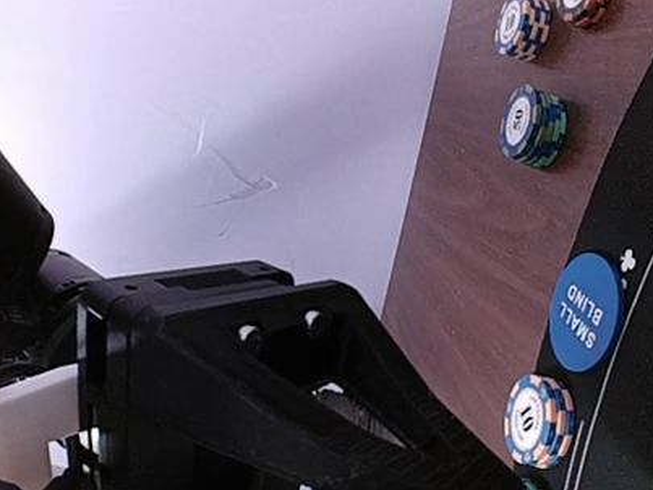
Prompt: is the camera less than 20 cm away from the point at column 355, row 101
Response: no

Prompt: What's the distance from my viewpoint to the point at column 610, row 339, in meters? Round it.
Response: 0.18 m from the camera.

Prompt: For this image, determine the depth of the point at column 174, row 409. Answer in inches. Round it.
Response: That's 4 in.

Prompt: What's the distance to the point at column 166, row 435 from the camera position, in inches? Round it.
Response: The point at column 166, row 435 sits about 5 in away.

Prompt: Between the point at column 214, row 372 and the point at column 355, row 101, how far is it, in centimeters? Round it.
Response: That's roughly 47 cm.

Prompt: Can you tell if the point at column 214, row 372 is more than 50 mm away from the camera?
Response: yes

